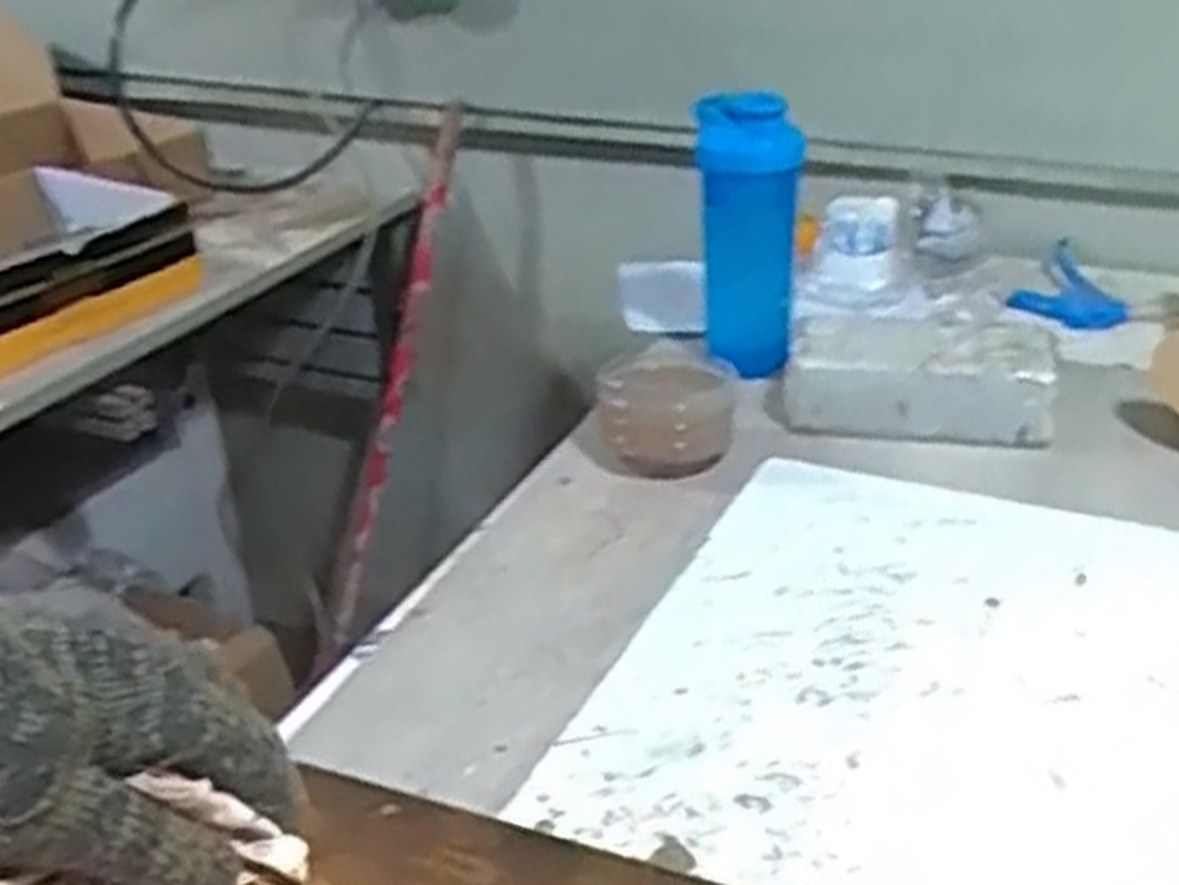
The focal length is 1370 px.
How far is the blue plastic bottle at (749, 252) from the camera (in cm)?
114.3
